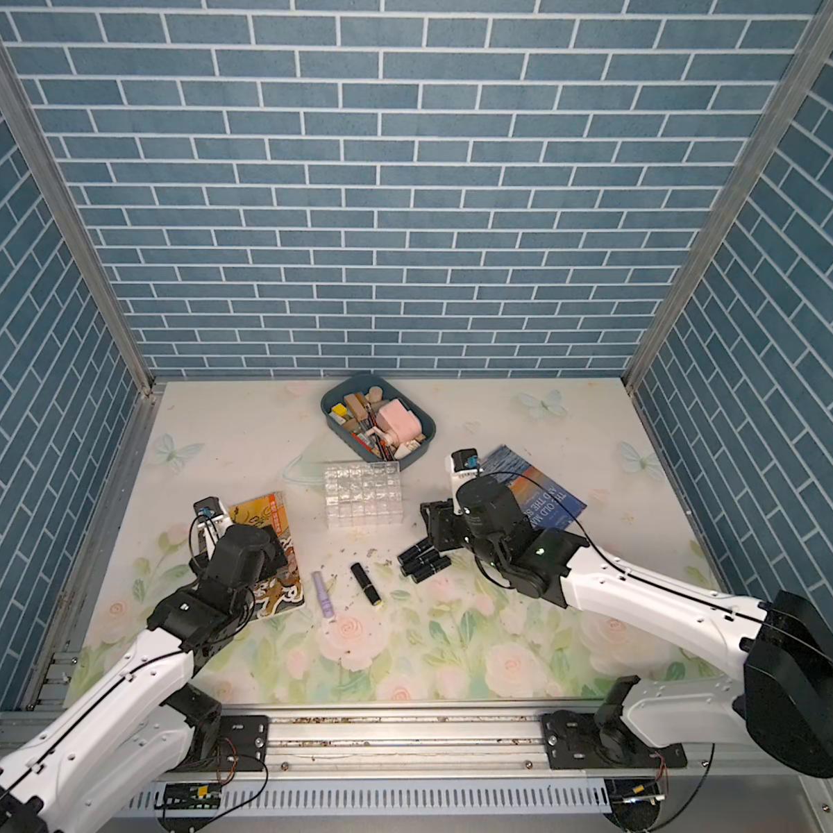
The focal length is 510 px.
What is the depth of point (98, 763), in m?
0.47
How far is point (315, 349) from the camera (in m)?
1.20
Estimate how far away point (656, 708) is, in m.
0.60
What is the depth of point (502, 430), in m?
1.16
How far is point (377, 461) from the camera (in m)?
1.07
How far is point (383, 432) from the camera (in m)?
1.07
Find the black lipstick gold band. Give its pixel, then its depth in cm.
(373, 594), 89.3 cm
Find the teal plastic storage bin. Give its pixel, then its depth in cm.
(371, 415), 111.8 cm
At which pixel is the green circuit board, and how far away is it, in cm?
(185, 793), 72.5 cm
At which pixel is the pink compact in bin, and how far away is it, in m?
(393, 418), 1.068 m
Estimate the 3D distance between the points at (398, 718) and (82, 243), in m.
1.00
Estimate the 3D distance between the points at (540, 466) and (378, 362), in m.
0.44
